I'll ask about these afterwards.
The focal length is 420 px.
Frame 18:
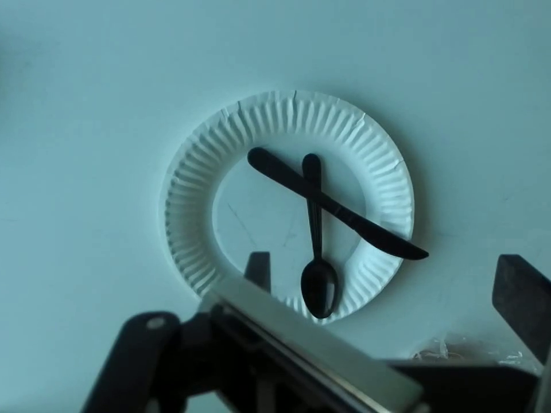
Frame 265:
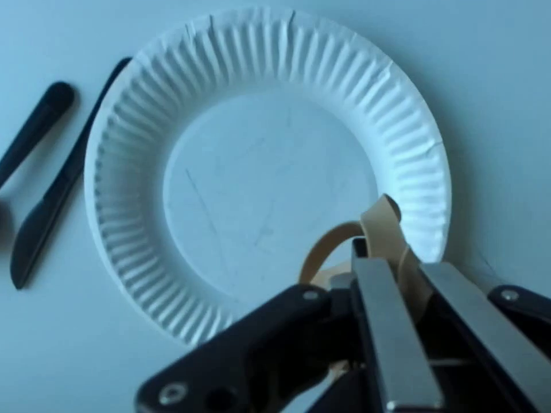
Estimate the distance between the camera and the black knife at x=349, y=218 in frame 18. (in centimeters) 36.8 cm, roughly.
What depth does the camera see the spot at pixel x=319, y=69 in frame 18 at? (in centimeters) 34.4 cm, roughly.
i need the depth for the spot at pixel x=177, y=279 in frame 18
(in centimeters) I'd estimate 38.2 cm.
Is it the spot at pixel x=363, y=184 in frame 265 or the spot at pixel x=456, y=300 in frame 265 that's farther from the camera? The farther one is the spot at pixel x=363, y=184 in frame 265.
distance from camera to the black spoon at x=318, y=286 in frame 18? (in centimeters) The black spoon at x=318, y=286 in frame 18 sits about 39.7 cm away.
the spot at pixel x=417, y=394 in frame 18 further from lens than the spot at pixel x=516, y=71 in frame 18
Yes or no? No.
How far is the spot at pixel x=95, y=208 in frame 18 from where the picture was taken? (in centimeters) Depth: 37.5 cm.
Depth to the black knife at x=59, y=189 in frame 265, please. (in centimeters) Around 29.1 cm.
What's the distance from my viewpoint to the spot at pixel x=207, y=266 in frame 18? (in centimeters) The camera is 38.9 cm from the spot at pixel x=207, y=266 in frame 18.
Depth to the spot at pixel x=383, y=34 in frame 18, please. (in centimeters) Approximately 33.7 cm.
